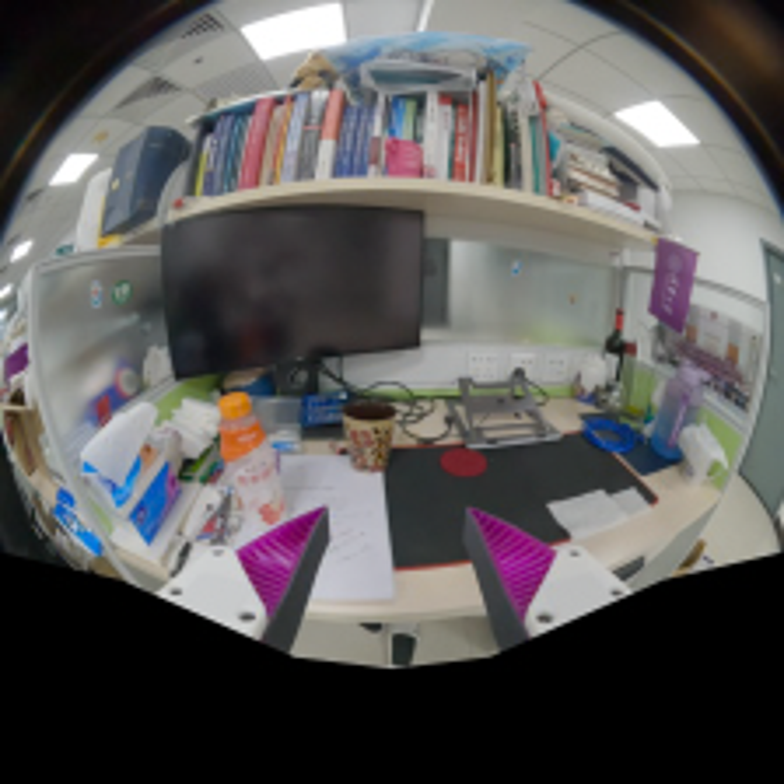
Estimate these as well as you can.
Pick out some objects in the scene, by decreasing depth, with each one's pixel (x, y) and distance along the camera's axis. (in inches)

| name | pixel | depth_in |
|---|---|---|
| wine bottle | [614, 348] | 27.8 |
| blue cable coil | [624, 439] | 22.2 |
| red round coaster | [460, 460] | 21.7 |
| black monitor | [271, 285] | 21.2 |
| black desk mat | [642, 456] | 19.5 |
| patterned cup | [369, 425] | 18.2 |
| book | [376, 162] | 17.9 |
| black desk mat | [428, 505] | 17.4 |
| white paper sheet | [355, 565] | 12.9 |
| orange capped bottle | [250, 460] | 12.7 |

